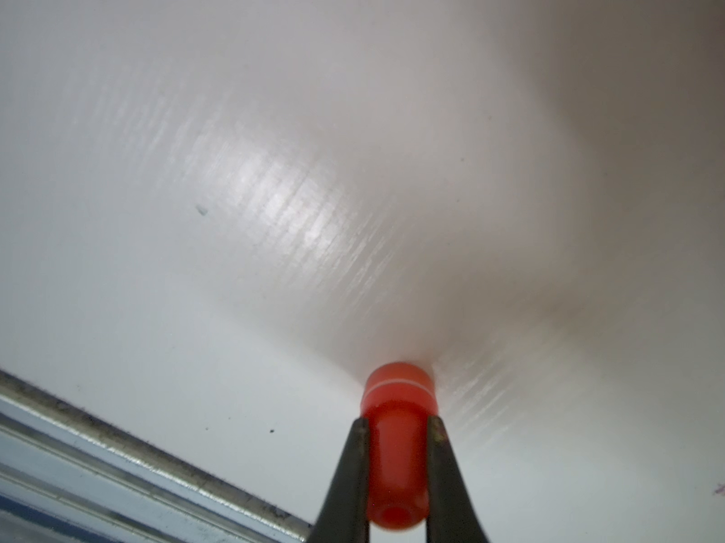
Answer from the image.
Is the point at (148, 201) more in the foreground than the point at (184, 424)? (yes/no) Yes
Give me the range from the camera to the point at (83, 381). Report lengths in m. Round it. Close to 0.12 metres.
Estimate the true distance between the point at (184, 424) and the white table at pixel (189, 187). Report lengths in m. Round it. Somewhere around 0.09 metres.
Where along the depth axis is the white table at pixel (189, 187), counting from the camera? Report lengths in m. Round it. It's about 0.09 metres away.
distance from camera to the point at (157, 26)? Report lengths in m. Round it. It's about 0.07 metres away.
